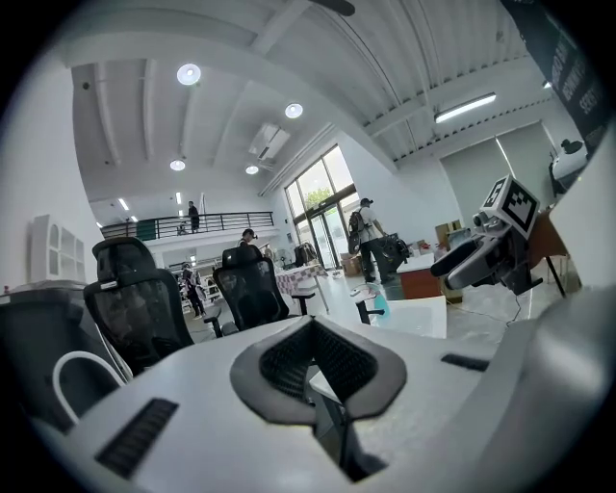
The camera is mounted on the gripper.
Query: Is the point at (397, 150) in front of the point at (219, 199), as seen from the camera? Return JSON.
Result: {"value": true}
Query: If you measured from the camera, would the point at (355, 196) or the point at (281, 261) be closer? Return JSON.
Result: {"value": "point at (355, 196)"}
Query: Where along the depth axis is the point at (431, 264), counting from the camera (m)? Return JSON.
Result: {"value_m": 1.26}
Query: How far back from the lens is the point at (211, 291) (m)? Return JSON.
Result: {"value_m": 5.02}
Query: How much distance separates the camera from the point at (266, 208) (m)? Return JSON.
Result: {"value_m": 7.09}
